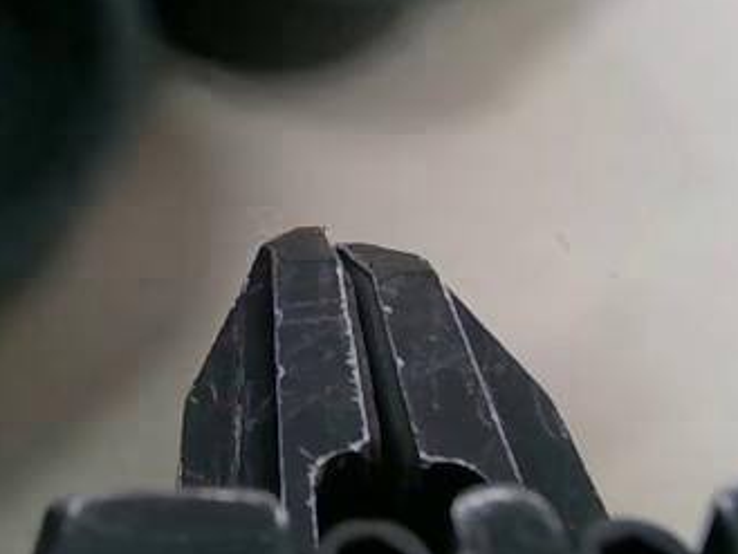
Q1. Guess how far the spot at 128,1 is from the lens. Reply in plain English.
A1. Approximately 10.6cm.

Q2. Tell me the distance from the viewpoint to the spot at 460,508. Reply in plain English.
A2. It's 6.3cm away.

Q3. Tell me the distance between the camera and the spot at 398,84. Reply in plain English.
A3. Roughly 14.7cm.

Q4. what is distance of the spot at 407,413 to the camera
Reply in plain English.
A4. 6.9cm.

